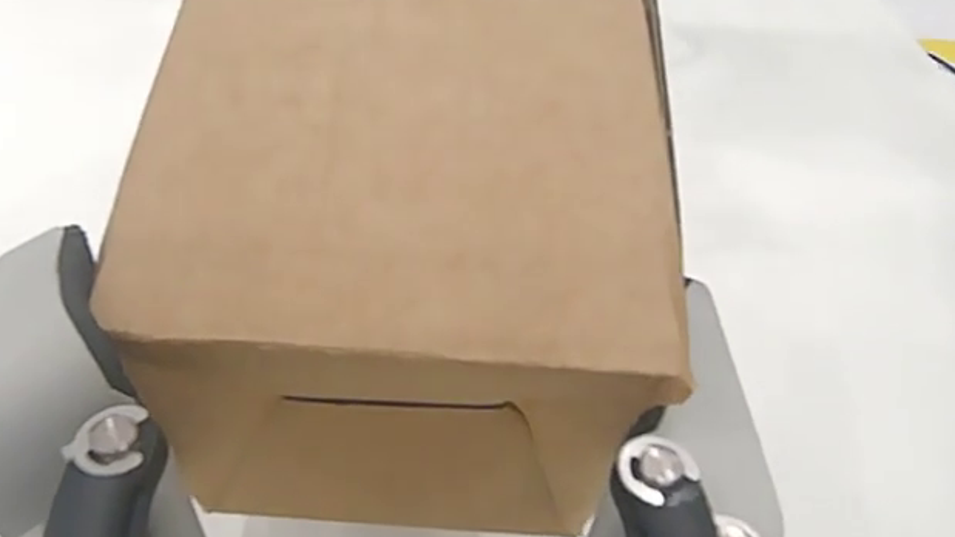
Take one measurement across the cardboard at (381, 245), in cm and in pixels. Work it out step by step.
Real size ~ 8.0 cm
Opposite edges: (100, 256), (677, 235)
Size in the image = sqrt((677 - 100)**2 + (256 - 235)**2) = 577 px
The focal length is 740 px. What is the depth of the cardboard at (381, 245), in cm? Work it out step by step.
Distance from the camera = focal length * real size / size in the image = 740 * 8.0 / 577 = 10.3 cm
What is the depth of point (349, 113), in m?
0.113
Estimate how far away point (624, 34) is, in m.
0.122
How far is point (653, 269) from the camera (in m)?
0.101
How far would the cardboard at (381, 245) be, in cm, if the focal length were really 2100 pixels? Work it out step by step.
Distance from the camera = focal length * real size / size in the image = 2100 * 8.0 / 577 = 29.1 cm
